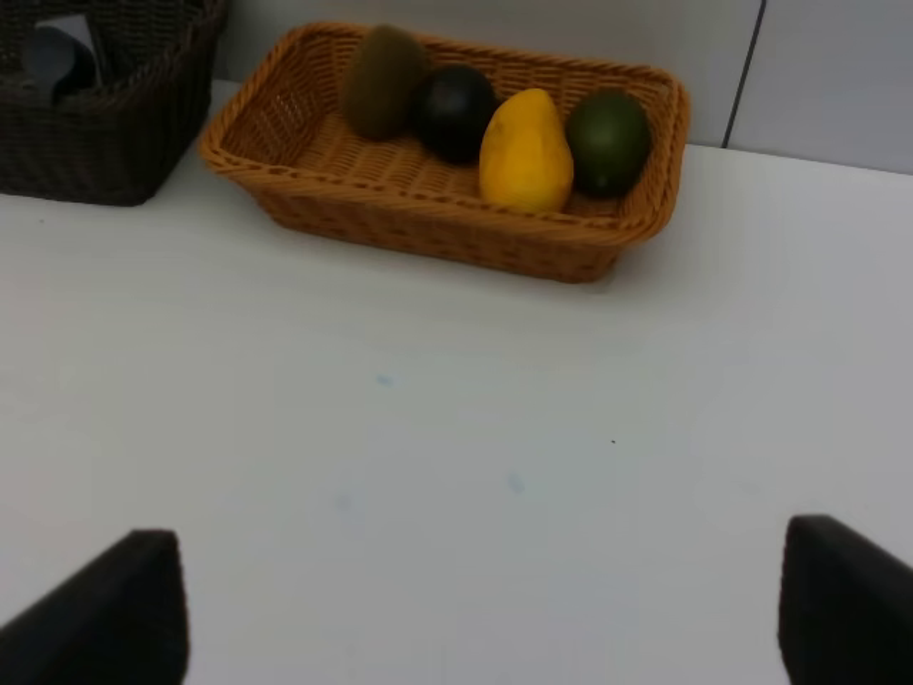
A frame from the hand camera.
Prompt: Question for the scene: gripper goes 900 millimeters ahead in its facing direction — is the orange basket at <430, 221> still beyond it? (Y/N)
Response: N

Prompt: Where does the orange basket at <430, 221> sit laterally compared with the fingertips? Use a full sentence.
Response: Laterally, the orange basket at <430, 221> lies away from the gripper tips by 8 millimeters left.

